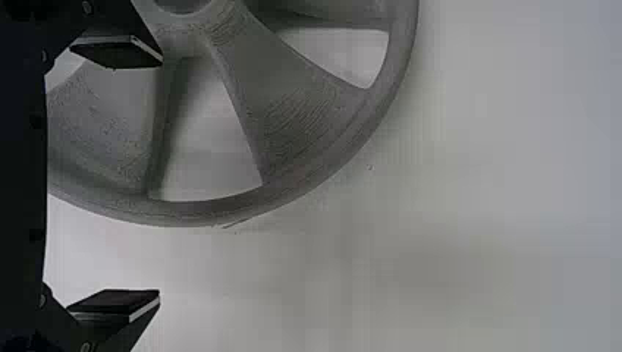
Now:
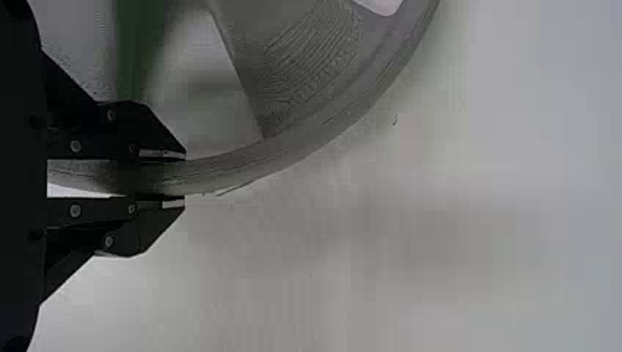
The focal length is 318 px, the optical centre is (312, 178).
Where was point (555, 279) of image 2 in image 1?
[511, 306]
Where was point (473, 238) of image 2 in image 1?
[438, 268]
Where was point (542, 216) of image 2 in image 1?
[498, 251]
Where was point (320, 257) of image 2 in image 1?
[307, 281]
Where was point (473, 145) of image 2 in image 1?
[437, 190]
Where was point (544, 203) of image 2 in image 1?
[501, 239]
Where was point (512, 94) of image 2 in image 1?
[472, 147]
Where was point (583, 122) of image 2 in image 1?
[533, 171]
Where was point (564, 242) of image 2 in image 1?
[518, 274]
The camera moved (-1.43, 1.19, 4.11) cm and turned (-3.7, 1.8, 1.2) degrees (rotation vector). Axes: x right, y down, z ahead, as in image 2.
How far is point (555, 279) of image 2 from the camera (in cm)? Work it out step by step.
In image 1: (511, 306)
Lens distortion: small
Without the rotation = (511, 306) rotated by (3.7, -1.8, -1.2) degrees = (495, 277)
Disparity in x = 495 - 555 = -60 px
Pixels from centre = 495 - 312 = 183 px
Depth = (focal length · move right - pixels from centre · move ahead) / disparity = (318 · (-1.43) - 183 · 4.11) / (-60) = (-454.74 - 752.13) / (-60) = -1206.87 / (-60) = 20.1 cm
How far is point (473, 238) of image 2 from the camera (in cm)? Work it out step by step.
In image 1: (438, 268)
Lens distortion: small
Without the rotation = (438, 268) rotated by (3.7, -1.8, -1.2) degrees = (426, 243)
Disparity in x = 426 - 473 = -47 px
Pixels from centre = 426 - 312 = 114 px
Depth = (focal length · move right - pixels from centre · move ahead) / disparity = (318 · (-1.43) - 114 · 4.11) / (-47) = (-454.74 - 468.54) / (-47) = -923.28 / (-47) = 19.6 cm
